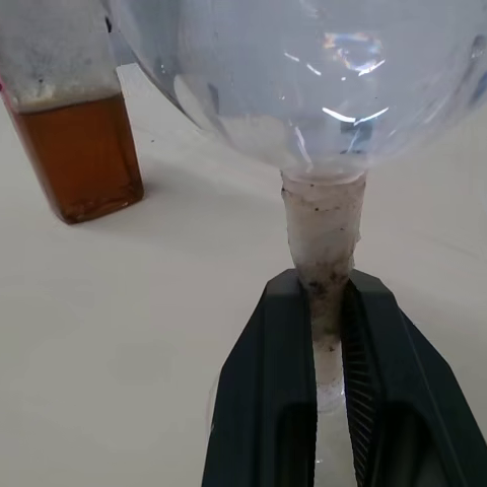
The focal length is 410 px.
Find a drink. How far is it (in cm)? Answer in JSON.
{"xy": [81, 152], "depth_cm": 22.7}
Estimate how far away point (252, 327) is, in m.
0.073
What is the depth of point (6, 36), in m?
0.184
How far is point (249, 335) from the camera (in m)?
0.071
